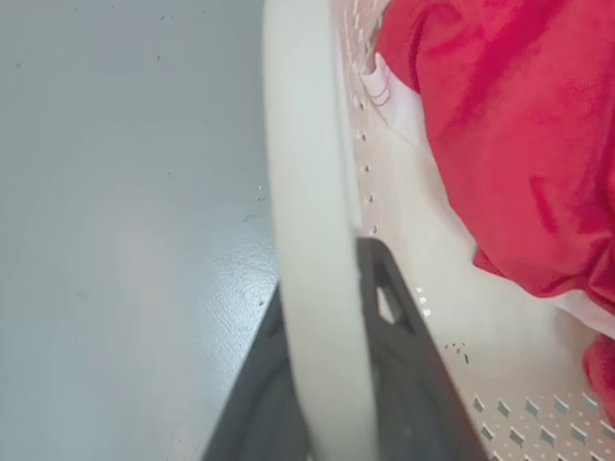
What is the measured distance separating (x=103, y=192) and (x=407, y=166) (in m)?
0.199

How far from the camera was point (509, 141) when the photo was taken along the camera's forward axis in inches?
7.14

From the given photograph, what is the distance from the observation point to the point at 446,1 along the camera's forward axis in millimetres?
171

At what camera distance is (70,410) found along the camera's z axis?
342 millimetres

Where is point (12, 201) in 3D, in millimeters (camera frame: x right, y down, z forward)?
(-172, -18, 322)

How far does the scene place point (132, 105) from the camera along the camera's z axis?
31.4cm

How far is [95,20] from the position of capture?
30.6 centimetres

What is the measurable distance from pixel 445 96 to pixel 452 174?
0.028 metres

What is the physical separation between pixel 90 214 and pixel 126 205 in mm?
22

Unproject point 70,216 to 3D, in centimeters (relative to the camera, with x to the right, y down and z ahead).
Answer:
(-14.0, -0.9, 32.5)

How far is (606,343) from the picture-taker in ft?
0.636

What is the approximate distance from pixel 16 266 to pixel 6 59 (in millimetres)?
121

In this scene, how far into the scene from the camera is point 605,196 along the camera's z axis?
0.188 metres

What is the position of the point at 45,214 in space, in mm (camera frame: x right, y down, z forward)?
(-154, -10, 324)

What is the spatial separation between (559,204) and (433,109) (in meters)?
0.058

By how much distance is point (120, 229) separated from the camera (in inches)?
12.83

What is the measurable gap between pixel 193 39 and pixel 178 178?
0.083m

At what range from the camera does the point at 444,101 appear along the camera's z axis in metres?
0.184
